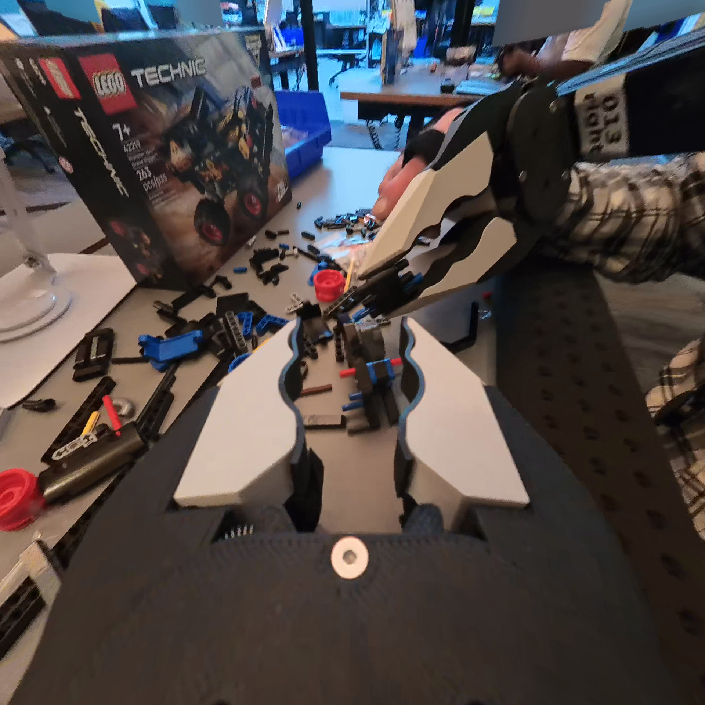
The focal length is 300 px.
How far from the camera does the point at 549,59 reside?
1331mm

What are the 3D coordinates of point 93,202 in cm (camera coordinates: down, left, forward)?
(-13.6, 23.3, 26.7)

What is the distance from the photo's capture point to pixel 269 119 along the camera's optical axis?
0.39m

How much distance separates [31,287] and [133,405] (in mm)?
240

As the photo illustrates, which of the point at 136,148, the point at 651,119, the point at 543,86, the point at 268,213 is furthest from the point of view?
the point at 268,213

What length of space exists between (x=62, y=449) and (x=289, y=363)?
0.694 ft

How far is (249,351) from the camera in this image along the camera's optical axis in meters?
0.27

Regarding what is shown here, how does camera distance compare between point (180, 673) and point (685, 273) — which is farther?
point (685, 273)

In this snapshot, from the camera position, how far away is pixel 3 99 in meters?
0.24

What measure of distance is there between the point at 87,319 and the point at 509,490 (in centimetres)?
38.6

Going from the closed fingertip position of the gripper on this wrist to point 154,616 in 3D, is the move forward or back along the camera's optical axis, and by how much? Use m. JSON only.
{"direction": "back", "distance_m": 0.109}

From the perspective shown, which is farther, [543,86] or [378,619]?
[543,86]

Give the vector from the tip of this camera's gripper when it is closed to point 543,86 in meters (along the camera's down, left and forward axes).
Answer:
(-0.135, -0.108, 0.015)

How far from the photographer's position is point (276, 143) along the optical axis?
0.41 m

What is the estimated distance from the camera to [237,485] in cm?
6.4

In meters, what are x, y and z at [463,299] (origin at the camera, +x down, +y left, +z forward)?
(-0.056, -0.118, 0.313)

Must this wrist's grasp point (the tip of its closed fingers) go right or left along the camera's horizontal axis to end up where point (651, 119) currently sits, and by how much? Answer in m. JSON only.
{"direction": "right", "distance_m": 0.145}

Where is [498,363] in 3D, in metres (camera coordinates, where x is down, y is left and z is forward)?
(0.009, -0.120, 0.244)

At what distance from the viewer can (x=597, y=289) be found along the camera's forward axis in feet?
0.95

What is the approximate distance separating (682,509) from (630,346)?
143.2 cm

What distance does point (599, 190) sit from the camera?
0.859 feet

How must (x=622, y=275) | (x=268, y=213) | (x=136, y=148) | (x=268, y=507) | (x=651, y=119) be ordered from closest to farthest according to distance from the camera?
(x=268, y=507)
(x=651, y=119)
(x=136, y=148)
(x=622, y=275)
(x=268, y=213)

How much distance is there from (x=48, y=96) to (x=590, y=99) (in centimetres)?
35.3

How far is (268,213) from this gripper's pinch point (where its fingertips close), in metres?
0.36

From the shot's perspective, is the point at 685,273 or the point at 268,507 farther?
the point at 685,273

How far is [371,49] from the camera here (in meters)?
4.30

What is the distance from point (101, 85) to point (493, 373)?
0.36 metres
